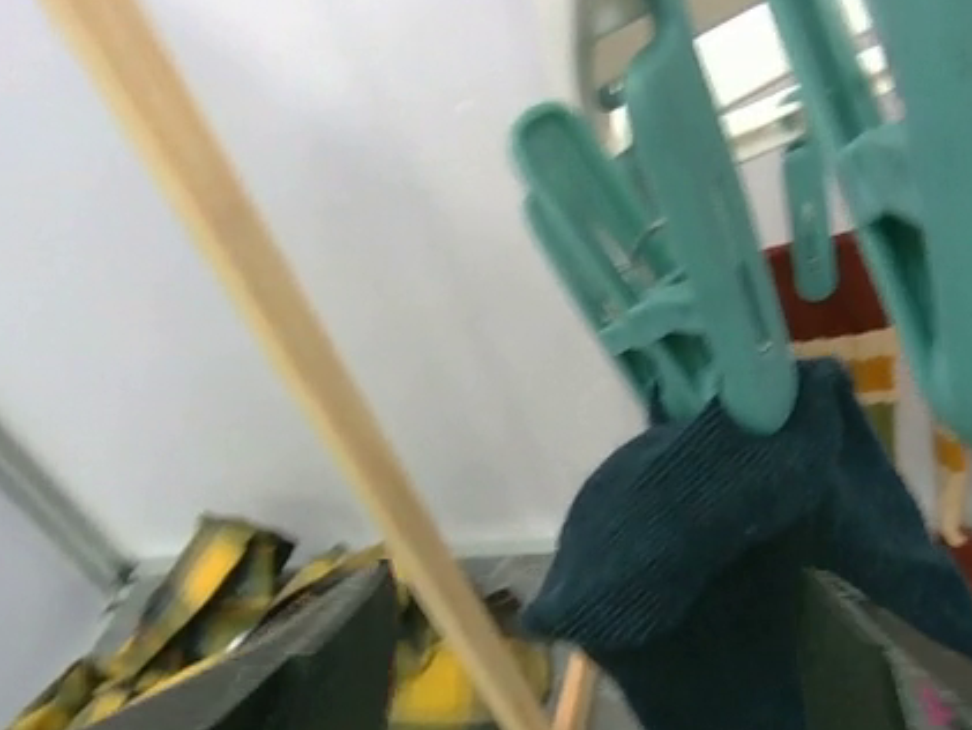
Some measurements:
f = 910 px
Q: Estimate the left/right move needed to align the gripper with the teal clip at (811, 248).
A) right: 80 mm B) left: 80 mm
A: A) right: 80 mm
Q: After going 500 mm forward, am I still short of the teal clip at (811, 248)?
A) No B) Yes
A: A) No
